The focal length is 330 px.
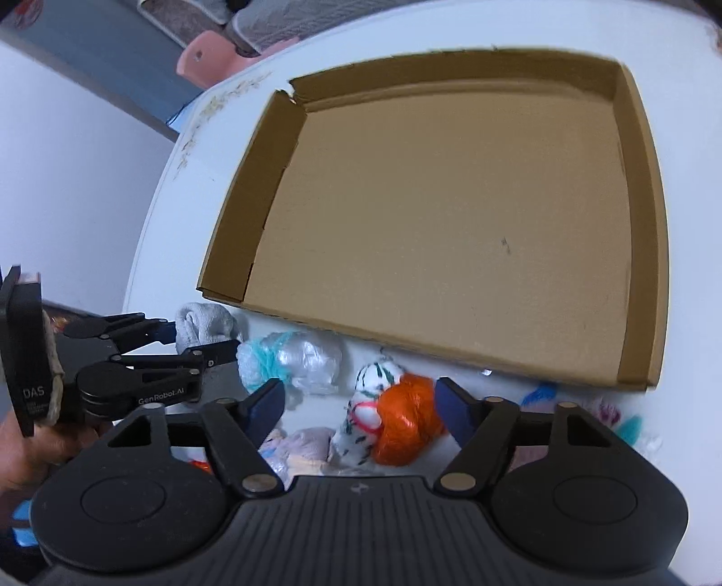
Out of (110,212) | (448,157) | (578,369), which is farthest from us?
(110,212)

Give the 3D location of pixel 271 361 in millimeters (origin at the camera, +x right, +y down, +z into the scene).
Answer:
(-64, 35, 234)

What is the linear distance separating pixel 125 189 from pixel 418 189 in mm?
972

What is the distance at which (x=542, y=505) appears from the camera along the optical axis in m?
0.05

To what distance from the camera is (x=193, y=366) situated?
21.2 cm

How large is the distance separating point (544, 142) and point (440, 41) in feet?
0.68

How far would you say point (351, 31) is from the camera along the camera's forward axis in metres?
0.35

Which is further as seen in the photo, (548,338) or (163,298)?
(163,298)

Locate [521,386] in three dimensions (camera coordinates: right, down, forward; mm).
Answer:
(101, 46, 185)

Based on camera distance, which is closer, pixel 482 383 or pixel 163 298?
pixel 482 383

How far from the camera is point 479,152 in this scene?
0.22 meters

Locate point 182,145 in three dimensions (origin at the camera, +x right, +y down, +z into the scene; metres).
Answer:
(-0.328, -0.310, 0.485)

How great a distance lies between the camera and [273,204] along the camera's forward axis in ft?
1.00

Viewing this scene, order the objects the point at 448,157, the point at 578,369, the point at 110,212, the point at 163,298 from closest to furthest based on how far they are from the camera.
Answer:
the point at 578,369 < the point at 448,157 < the point at 163,298 < the point at 110,212

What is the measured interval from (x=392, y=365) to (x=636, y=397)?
0.540 ft

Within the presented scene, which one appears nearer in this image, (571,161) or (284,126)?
(571,161)

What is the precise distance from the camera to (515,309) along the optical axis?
0.19 m

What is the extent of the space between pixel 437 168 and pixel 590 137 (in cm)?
12.8

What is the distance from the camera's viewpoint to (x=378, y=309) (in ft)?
0.78

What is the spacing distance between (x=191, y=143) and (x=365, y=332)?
49.3 centimetres

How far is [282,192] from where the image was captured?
30.2cm

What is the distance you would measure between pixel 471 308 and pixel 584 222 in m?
0.10

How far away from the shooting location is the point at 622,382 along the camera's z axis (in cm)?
14.4
